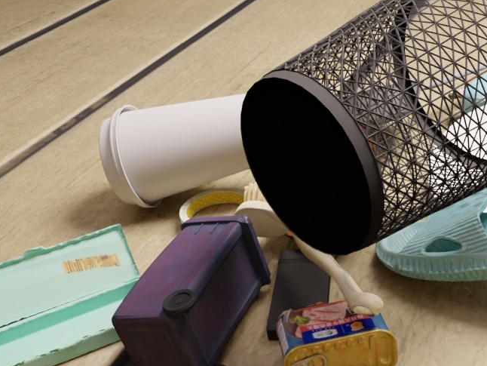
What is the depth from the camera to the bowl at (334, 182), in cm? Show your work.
Edge pixels: (327, 112), (327, 253)
Actual span across the line of sight ≈ 16.2 cm
Span in the image = 253 − 112 = 141 px
Focal length ≈ 690 px
Depth = focal length × actual span / span in the image = 690 × 16.2 / 141 = 79.3 cm
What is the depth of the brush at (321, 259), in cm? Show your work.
Edge pixels: (243, 190), (379, 314)
Actual span across the line of sight ≈ 18.0 cm
Span in the image = √((379 − 243)² + (314 − 190)²) = 184 px
Depth = focal length × actual span / span in the image = 690 × 18.0 / 184 = 67.5 cm
